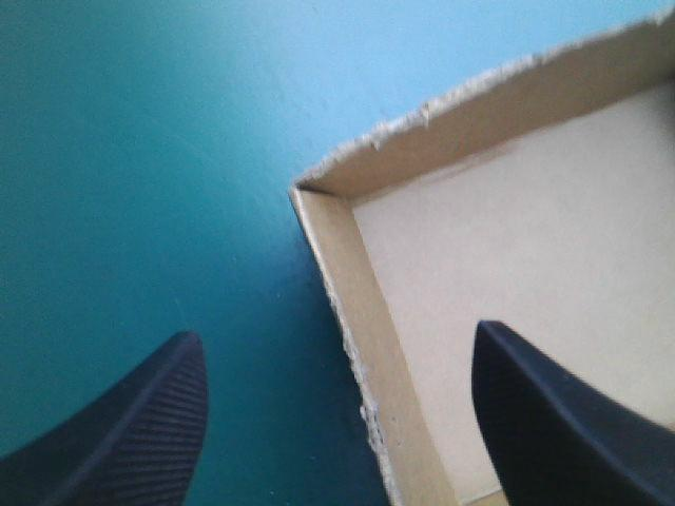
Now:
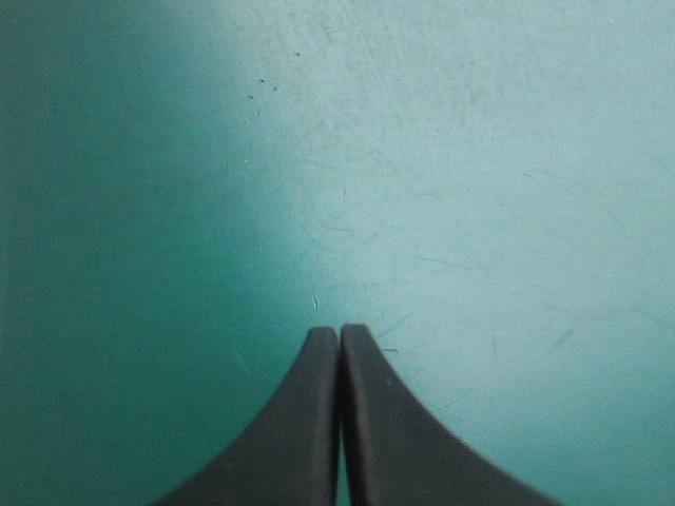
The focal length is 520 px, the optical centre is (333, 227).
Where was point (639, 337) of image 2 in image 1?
out of view
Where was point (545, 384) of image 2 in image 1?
out of view
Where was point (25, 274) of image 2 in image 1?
out of view
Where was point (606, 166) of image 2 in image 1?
out of view
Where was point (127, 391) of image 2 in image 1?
out of view
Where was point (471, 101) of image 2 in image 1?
out of view
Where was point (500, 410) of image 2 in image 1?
out of view
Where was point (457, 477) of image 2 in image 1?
on the gripper
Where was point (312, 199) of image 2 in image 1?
out of view
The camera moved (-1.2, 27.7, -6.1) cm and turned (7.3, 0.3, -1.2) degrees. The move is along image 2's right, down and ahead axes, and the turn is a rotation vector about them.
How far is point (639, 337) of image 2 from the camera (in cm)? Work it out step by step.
In image 1: out of view, so can't triangulate
Depth by eye ≈ 30.1 cm
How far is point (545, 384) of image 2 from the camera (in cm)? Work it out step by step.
In image 1: out of view, so can't triangulate
Depth by eye ≈ 29.6 cm
